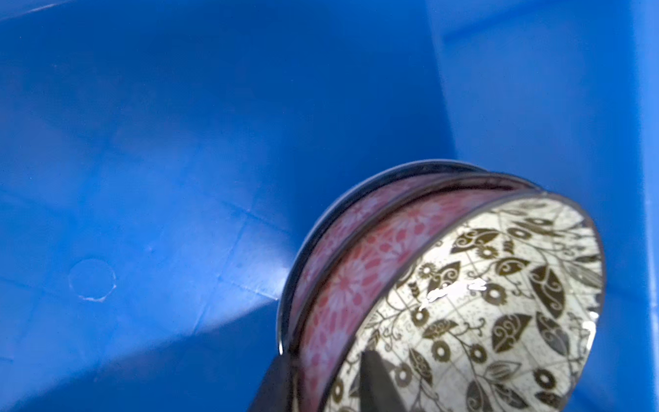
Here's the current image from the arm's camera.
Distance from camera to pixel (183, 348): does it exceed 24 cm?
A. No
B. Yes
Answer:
A. No
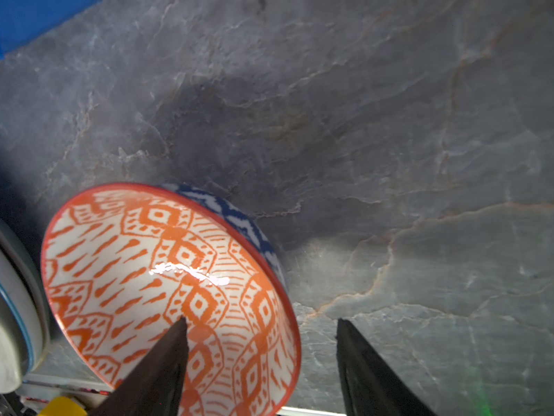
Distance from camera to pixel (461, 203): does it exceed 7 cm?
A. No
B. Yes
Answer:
B. Yes
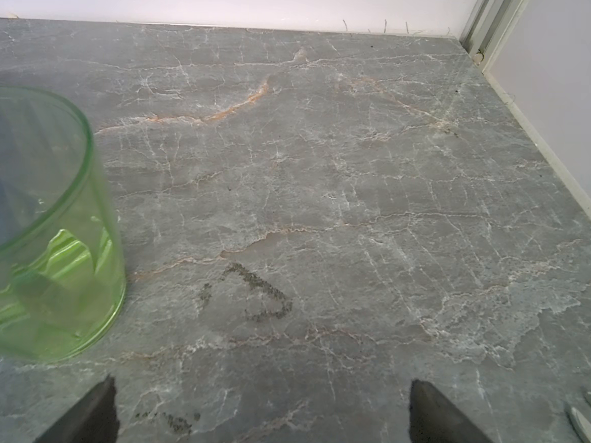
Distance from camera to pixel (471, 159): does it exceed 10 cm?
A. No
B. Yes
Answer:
B. Yes
